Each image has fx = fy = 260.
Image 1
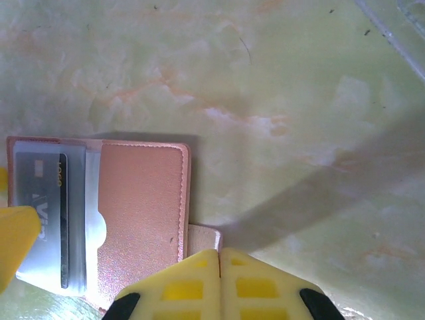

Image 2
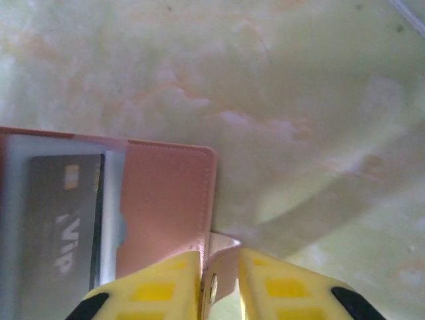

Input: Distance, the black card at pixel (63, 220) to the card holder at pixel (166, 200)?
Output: ~0.049 m
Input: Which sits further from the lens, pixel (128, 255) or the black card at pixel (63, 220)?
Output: Pixel (128, 255) sits farther back.
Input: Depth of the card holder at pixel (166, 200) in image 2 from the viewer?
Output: About 0.132 m.
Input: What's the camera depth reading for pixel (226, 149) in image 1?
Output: Maybe 0.127 m.
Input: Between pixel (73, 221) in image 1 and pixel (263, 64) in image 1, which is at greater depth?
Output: The more distant is pixel (73, 221) in image 1.
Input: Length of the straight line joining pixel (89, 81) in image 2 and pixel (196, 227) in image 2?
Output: roughly 0.117 m
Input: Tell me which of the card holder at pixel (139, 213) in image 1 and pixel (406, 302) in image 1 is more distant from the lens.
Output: The card holder at pixel (139, 213) in image 1 sits farther back.
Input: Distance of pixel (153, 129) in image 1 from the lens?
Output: The camera is 0.145 m from pixel (153, 129) in image 1.
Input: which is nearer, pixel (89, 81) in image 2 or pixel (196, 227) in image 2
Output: Pixel (196, 227) in image 2 is nearer the lens.
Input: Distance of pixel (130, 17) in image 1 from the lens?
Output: Somewhere near 0.150 m.
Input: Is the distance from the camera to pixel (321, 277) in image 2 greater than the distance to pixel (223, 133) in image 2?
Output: no
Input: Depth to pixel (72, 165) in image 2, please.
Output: Somewhere near 0.123 m.
